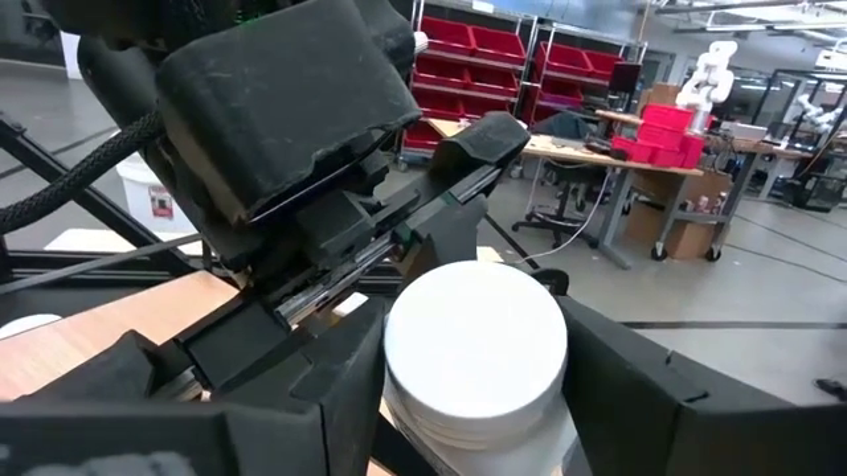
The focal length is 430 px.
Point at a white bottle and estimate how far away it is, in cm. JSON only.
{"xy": [474, 325], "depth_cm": 8.8}
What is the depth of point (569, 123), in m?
2.937
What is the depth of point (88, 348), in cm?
23.6
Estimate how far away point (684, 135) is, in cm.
282.8
